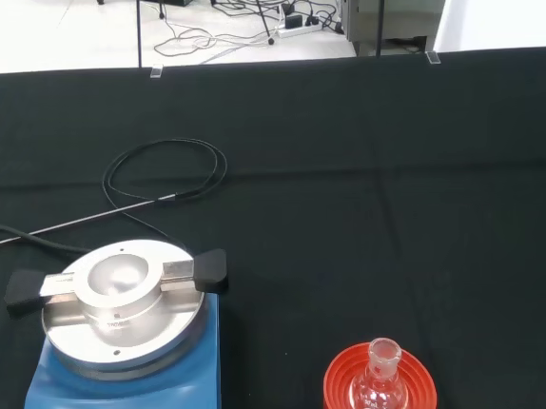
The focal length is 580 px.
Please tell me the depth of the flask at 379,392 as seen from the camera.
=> around 48.7 cm
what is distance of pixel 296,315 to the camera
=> around 62.0 cm
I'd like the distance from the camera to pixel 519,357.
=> around 57.5 cm
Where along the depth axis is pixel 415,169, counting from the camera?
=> around 80.6 cm
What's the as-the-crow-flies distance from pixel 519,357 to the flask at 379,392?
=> around 17.8 cm
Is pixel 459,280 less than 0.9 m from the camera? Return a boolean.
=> true
